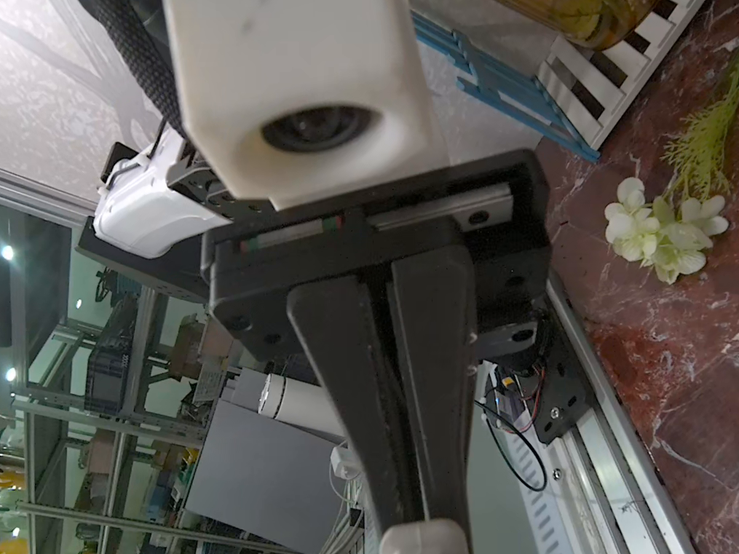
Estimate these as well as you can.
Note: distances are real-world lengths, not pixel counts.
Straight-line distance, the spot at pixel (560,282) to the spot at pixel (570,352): 88 mm.
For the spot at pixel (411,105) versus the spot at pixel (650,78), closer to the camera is the spot at pixel (411,105).
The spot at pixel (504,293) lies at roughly 155 mm from the camera.
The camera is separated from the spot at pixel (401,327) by 121 mm.
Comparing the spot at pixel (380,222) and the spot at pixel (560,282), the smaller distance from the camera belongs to the spot at pixel (380,222).
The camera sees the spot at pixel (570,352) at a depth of 450 mm.
